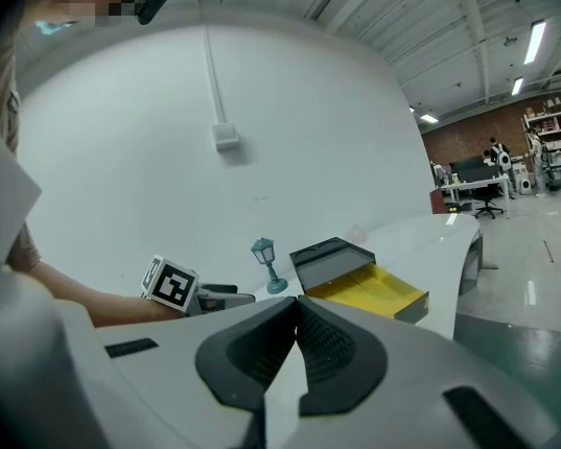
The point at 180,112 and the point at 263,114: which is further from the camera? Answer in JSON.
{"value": "point at 263,114"}

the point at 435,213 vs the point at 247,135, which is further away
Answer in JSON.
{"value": "point at 435,213"}

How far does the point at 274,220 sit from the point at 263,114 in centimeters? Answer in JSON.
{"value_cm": 47.7}

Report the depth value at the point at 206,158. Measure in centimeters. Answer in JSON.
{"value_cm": 54.4}

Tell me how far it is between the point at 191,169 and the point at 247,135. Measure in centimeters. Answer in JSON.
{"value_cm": 25.7}

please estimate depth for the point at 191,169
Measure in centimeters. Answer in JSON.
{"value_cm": 52.8}

